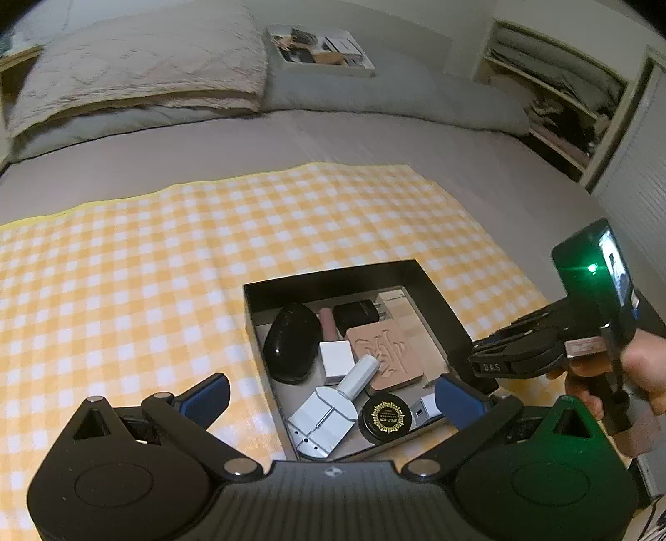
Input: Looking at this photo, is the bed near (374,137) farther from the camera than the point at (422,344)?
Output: Yes.
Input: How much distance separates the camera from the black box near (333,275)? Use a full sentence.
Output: Measured from the camera, the black box near (333,275) is 32.4 centimeters away.
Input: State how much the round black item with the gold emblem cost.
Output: I can't tell its price from the photo.
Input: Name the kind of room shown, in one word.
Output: Bedroom
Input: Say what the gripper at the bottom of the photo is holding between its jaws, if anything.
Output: Its jaws are open and it isn't holding anything.
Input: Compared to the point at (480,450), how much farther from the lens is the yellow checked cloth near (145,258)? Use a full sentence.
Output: Relative to the point at (480,450), the yellow checked cloth near (145,258) is further back by 29.7 centimeters.
